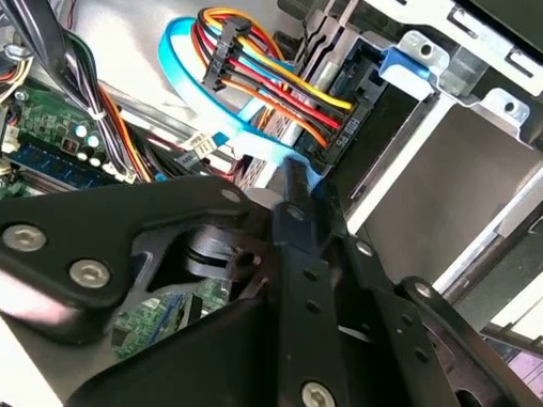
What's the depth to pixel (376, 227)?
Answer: 28.4 cm
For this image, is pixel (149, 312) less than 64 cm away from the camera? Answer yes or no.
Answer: yes
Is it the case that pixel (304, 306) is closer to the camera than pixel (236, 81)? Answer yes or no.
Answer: yes
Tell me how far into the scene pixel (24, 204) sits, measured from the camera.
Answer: 7.6 cm
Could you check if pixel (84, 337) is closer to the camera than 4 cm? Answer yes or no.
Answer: no
